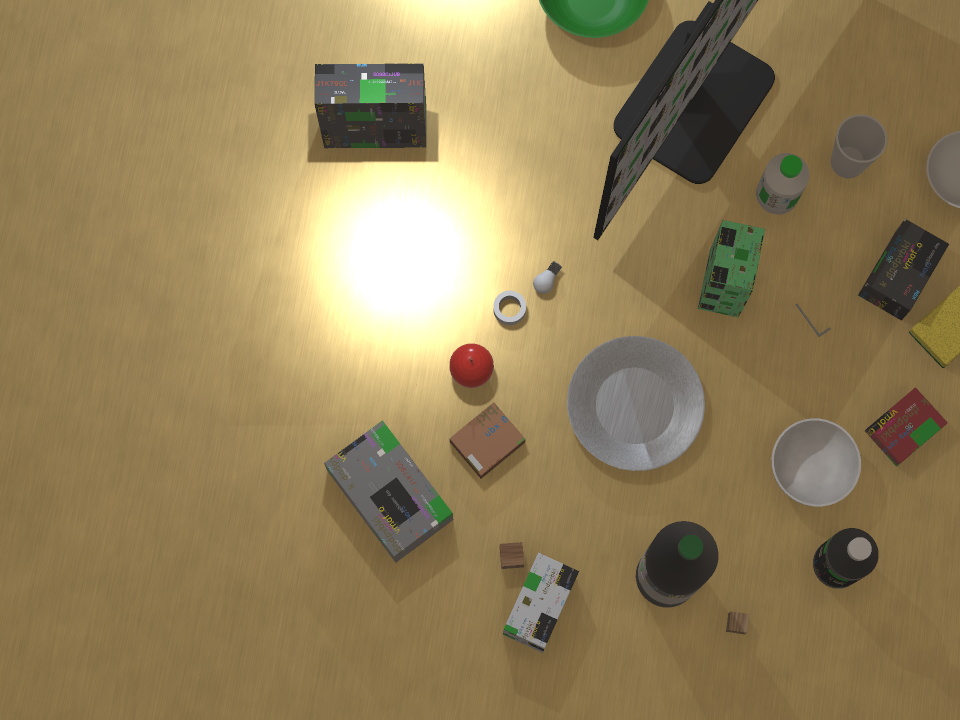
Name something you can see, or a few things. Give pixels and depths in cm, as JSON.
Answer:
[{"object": "box", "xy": [903, 269], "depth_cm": 273.6}]

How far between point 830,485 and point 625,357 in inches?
13.53

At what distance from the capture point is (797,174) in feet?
8.867

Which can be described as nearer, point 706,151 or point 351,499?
point 351,499

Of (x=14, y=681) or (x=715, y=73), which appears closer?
(x=14, y=681)

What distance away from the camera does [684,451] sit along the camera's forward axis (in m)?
2.713

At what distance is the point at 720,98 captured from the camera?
9.351 feet

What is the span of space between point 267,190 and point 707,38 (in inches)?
27.91

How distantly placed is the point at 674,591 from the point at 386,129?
0.791 metres

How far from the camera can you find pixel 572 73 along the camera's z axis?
286.9 centimetres

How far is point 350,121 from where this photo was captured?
273.0 cm

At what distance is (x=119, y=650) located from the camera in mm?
2669

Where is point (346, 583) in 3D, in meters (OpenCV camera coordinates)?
(-0.188, 0.315, 2.692)

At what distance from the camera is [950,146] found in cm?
283.1

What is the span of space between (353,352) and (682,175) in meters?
0.552

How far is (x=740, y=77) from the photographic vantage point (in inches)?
112.52

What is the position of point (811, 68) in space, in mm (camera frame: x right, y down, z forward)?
(498, -438, 2872)
